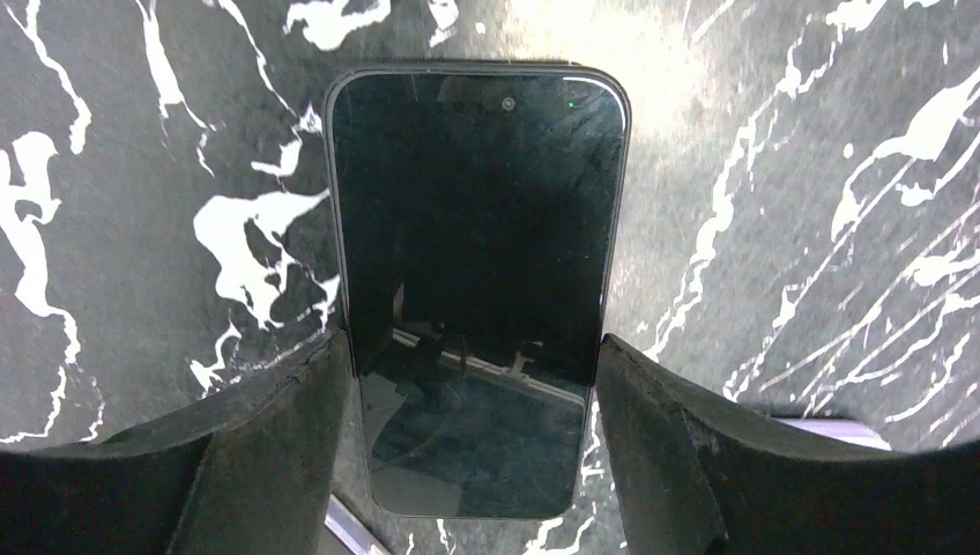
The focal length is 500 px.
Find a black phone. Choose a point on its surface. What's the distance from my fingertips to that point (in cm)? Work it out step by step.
Where the fingertips would meet: at (472, 342), depth ≈ 14.9 cm
Black phone: at (476, 278), depth ≈ 12.9 cm
Forward = object depth - fingertip depth = 12.9 - 14.9 = -2.0 cm
Right of the fingertips ≈ 0.1 cm
Down from the fingertips ≈ -1.9 cm
Distance = √(forward² + right² + down²) = √((-2.0)² + 0.1² + (-1.9)²) = 2.8 cm
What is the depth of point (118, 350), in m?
0.146
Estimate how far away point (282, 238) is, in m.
0.133
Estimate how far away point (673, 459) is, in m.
0.088
